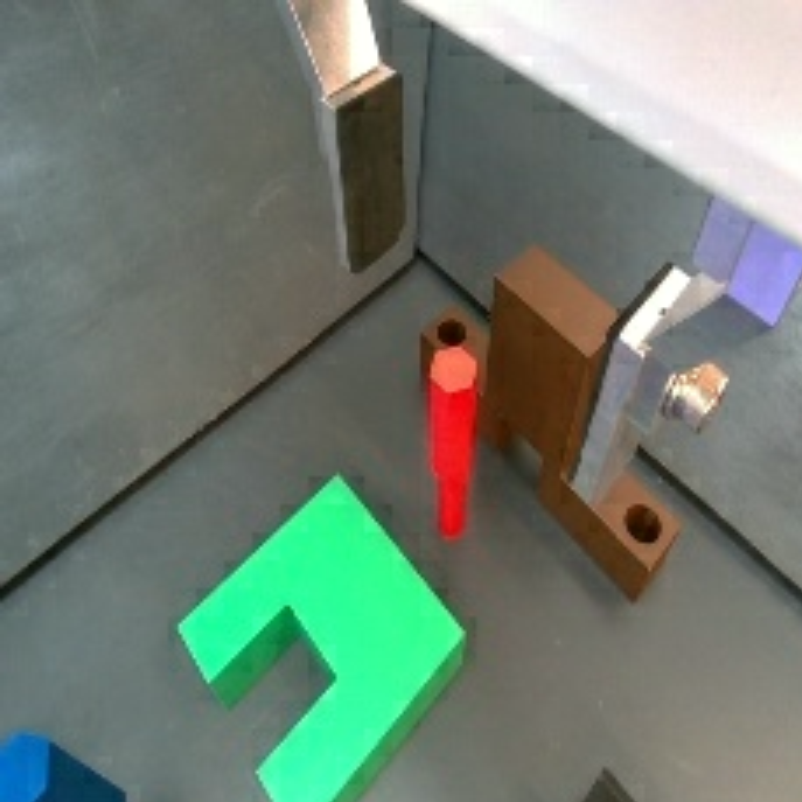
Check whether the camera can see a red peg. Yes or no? yes
